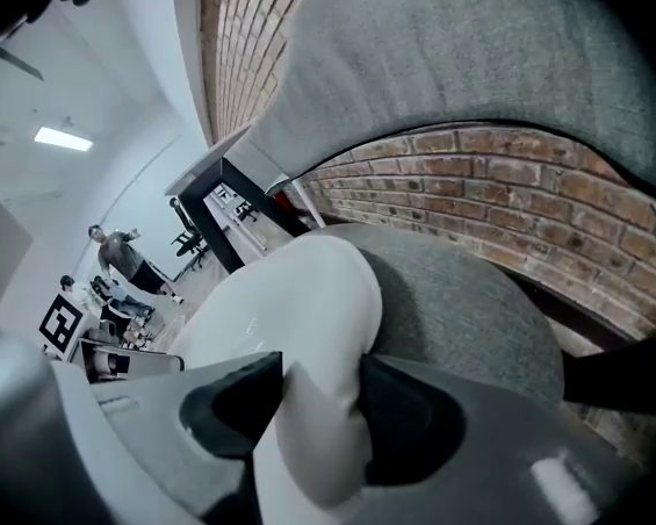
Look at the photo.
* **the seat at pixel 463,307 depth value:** 0.11 meters
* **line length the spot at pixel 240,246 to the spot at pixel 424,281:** 2.41 meters
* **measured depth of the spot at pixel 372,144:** 0.48 meters
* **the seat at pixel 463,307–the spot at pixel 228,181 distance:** 0.37 meters
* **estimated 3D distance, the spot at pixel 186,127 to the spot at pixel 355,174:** 3.96 meters
